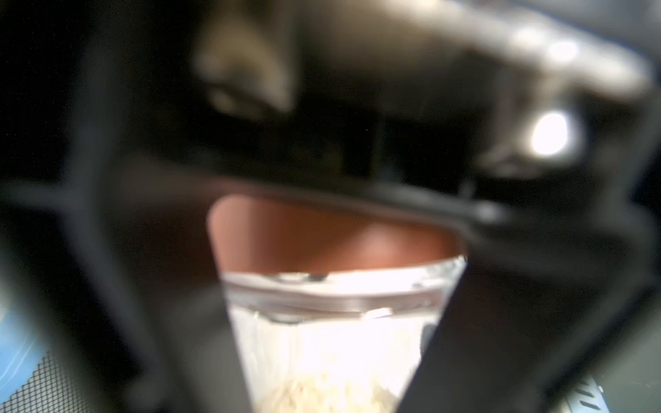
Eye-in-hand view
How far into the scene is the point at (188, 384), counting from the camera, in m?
About 0.040 metres.
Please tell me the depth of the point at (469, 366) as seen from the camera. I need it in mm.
About 53 millimetres.
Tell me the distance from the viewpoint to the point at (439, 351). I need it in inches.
It's 2.3 inches away.
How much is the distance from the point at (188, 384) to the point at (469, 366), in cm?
About 5.9 centimetres apart.
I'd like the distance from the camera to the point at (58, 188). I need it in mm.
About 31 millimetres from the camera.
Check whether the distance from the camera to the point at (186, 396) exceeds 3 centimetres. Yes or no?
Yes
